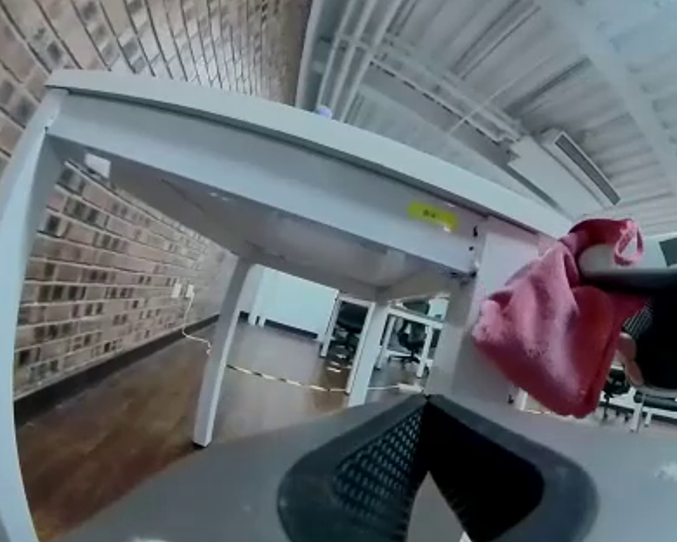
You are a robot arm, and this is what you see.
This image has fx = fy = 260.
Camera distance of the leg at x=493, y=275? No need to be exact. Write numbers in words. Seventeen centimetres
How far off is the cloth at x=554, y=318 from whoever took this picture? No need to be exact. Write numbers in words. Ten centimetres
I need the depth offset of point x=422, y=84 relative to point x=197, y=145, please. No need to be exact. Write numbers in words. Two hundred five centimetres
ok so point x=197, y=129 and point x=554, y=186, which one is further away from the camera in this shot Point x=554, y=186
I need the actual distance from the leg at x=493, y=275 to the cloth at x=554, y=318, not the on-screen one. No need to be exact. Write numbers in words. Eight centimetres
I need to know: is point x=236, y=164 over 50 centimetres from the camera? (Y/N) N
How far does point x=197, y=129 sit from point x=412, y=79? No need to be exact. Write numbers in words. Two hundred eighty-five centimetres
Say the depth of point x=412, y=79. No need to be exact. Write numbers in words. Two hundred twenty-four centimetres
